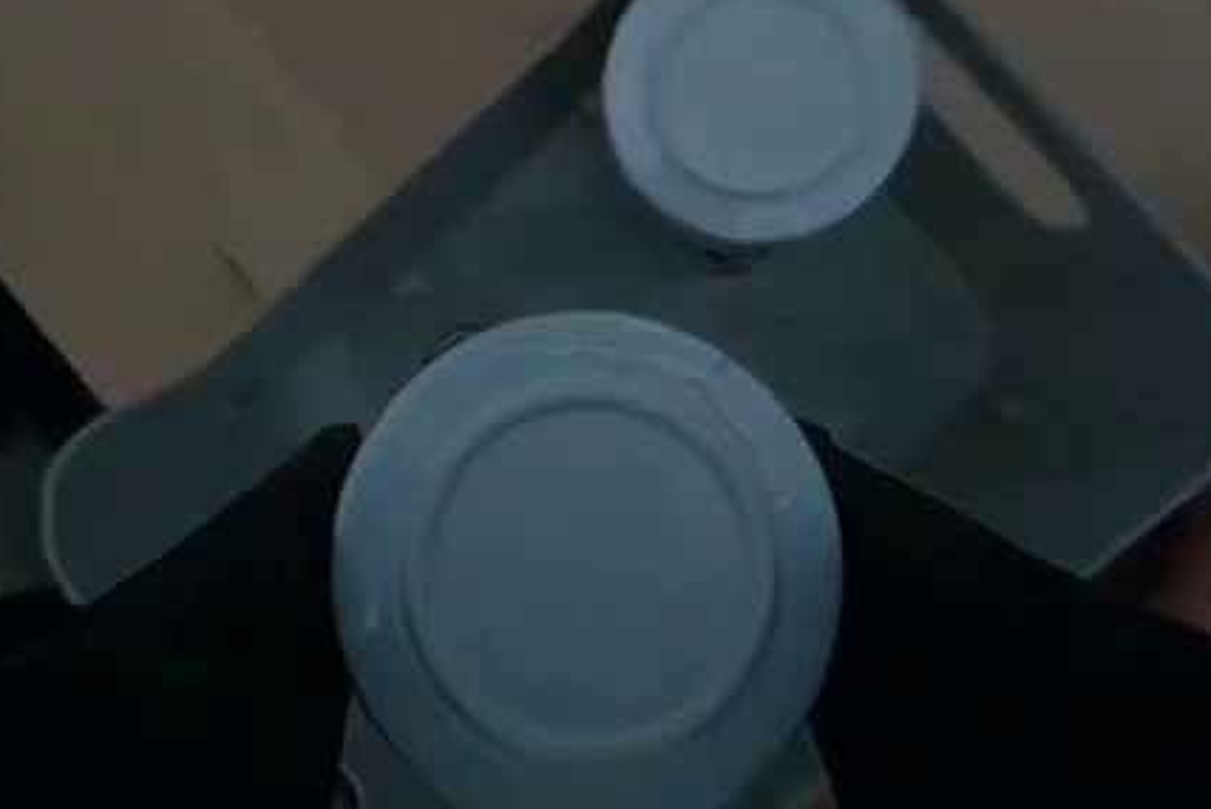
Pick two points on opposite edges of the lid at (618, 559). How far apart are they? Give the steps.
Real span ≈ 4.3 cm
Edges: (336, 559), (838, 559)
Span in the image = 838 - 336 = 502 px
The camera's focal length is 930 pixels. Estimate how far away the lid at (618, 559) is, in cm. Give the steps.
Depth = focal length × real span / span in the image = 930 × 4.3 / 502 = 8.0 cm
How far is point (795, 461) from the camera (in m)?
0.08
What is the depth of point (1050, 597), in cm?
6.5
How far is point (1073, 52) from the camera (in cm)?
22.8
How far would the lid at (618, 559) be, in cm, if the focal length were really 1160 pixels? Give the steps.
Depth = focal length × real span / span in the image = 1160 × 4.3 / 502 = 9.9 cm
